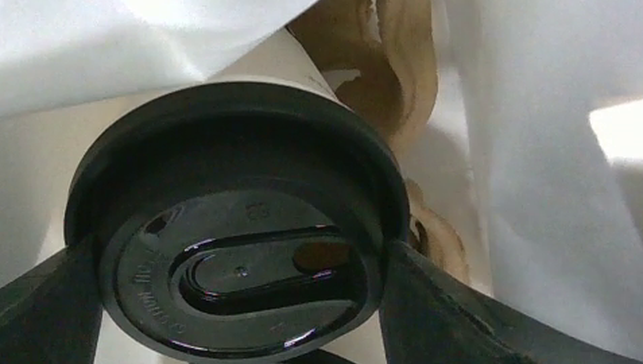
Distance of the point at (308, 306) from the lens?

Approx. 0.133 metres

Distance of the point at (232, 308) from the lens?

Approx. 0.134 metres

Distance of the point at (289, 305) from the lens?

Approx. 0.133 metres

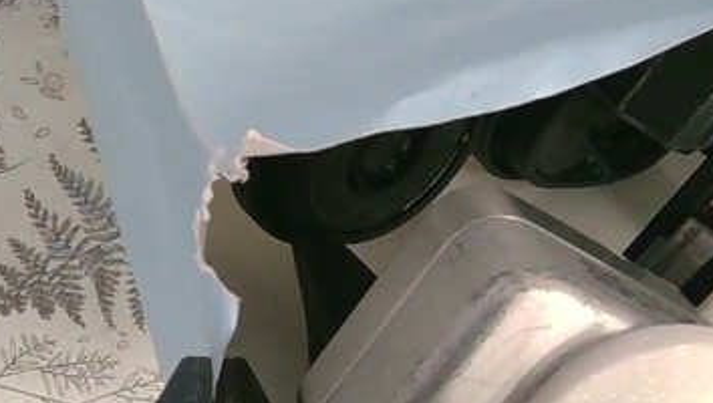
Distance of the point at (423, 323) from the lens?

Approx. 0.099 metres

Distance of the point at (51, 395) from the lens?

Approx. 0.348 metres

Distance of the point at (89, 359) from the lens?

Approx. 0.354 metres

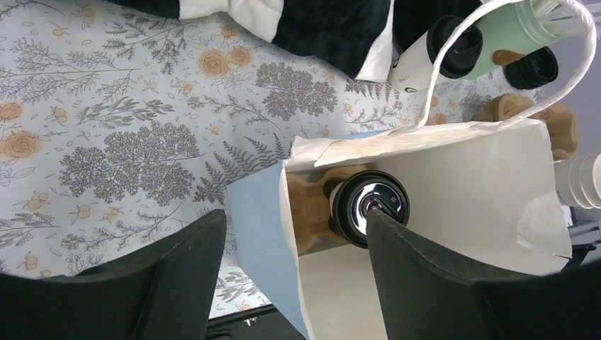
Distance of the point at (241, 48) from the lens?

Approx. 0.439 metres

Distance of the point at (234, 164) from the lens?

Approx. 0.416 metres

Distance of the point at (392, 307) from the lens?

Approx. 0.109 metres

